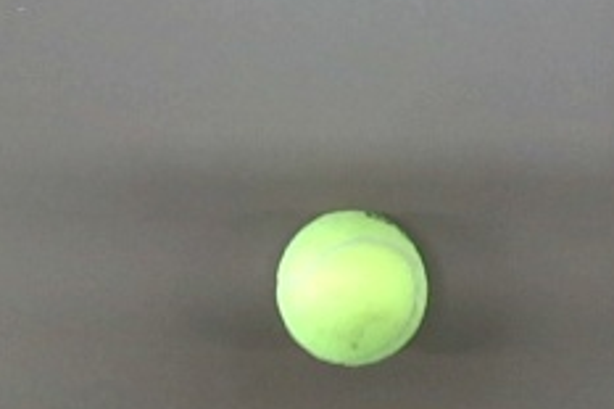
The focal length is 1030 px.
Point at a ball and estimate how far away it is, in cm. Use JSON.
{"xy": [349, 286], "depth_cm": 42.6}
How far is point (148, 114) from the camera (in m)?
0.48
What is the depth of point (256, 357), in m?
0.49
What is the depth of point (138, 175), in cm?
48.0
